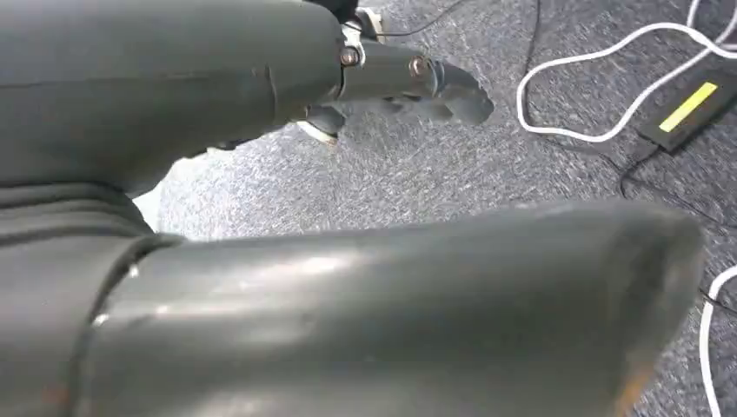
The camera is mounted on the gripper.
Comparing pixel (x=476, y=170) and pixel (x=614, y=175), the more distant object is pixel (x=476, y=170).
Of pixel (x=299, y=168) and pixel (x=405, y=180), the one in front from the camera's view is pixel (x=405, y=180).
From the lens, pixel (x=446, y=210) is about 16 inches away.
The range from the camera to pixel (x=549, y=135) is 14 inches.
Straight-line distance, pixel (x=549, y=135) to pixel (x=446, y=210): 5 inches.
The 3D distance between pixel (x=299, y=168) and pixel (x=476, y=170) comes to 10 inches.
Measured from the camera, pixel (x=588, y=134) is 13 inches away.
